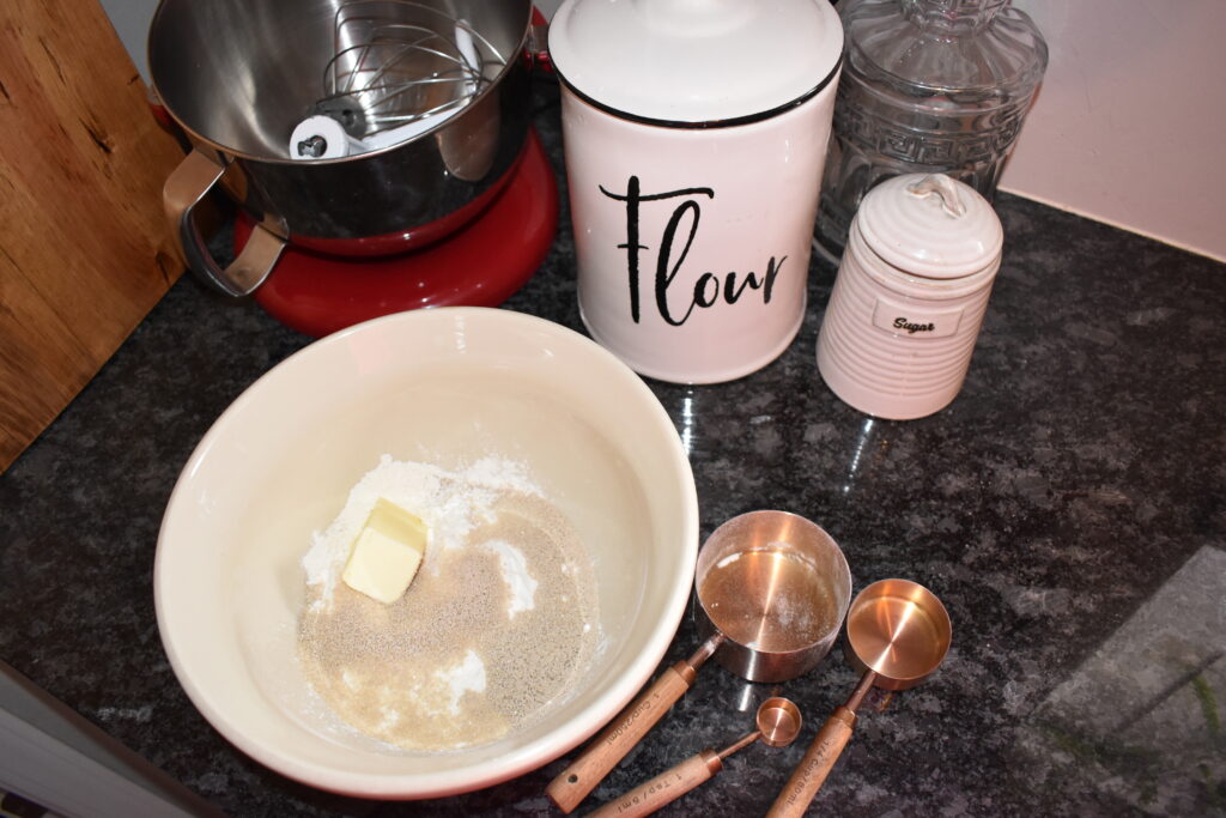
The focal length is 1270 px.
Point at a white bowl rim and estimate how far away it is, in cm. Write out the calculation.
Position in the image: (525, 752)
Edge pixels: (235, 745), (679, 440)
Apparent span = √((679 − 235)² + (745 − 440)²) = 539 px
Real span ≈ 26.8 cm
Depth = focal length × real span / apparent span = 1270 × 26.8 / 539 = 63.1 cm
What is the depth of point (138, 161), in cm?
91.1
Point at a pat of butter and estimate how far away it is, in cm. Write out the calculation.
Position in the image: (387, 553)
Edge pixels: (369, 597), (402, 509)
Apparent span = √((402 − 369)² + (597 − 509)²) = 94 px
Real span ≈ 5.6 cm
Depth = focal length × real span / apparent span = 1270 × 5.6 / 94 = 75.7 cm
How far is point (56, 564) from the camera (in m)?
0.842
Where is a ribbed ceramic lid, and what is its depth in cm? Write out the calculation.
Position in the image: (930, 225)
Edge pixels: (860, 208), (1003, 243)
Apparent span = √((1003 − 860)² + (243 − 208)²) = 147 px
Real span ≈ 8.7 cm
Depth = focal length × real span / apparent span = 1270 × 8.7 / 147 = 75.2 cm
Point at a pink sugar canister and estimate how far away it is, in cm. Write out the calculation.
Position in the image: (909, 296)
Edge pixels: (872, 413), (946, 175)
Apparent span = √((946 − 872)² + (413 − 175)²) = 249 px
Real span ≈ 15.2 cm
Depth = focal length × real span / apparent span = 1270 × 15.2 / 249 = 77.5 cm
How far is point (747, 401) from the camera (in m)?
0.888
